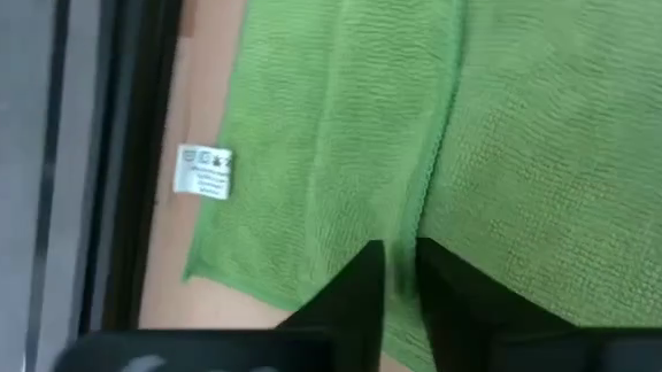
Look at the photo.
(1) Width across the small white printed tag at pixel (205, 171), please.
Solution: 0.8 inches
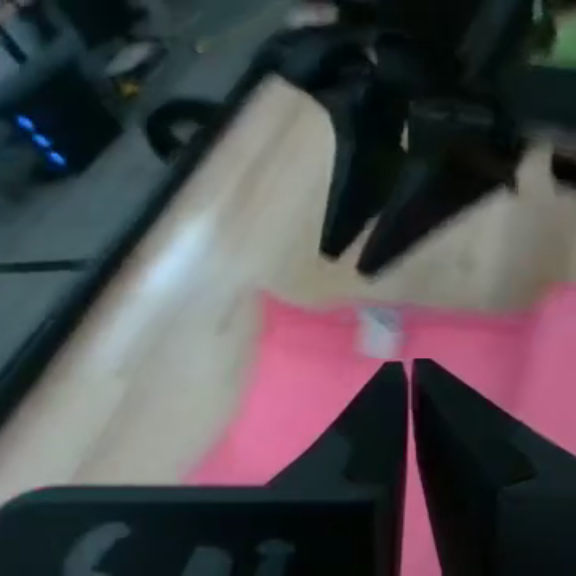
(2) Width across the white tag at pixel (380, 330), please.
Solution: 1.0 inches
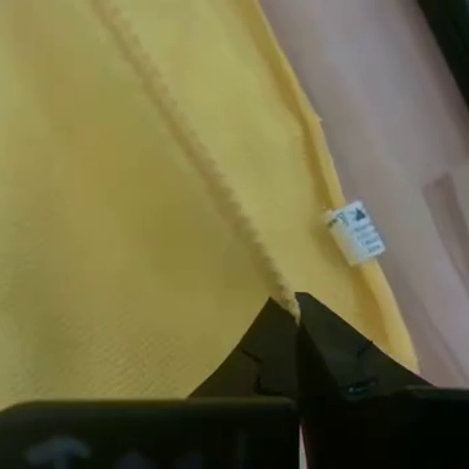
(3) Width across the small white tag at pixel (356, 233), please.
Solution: 0.6 inches
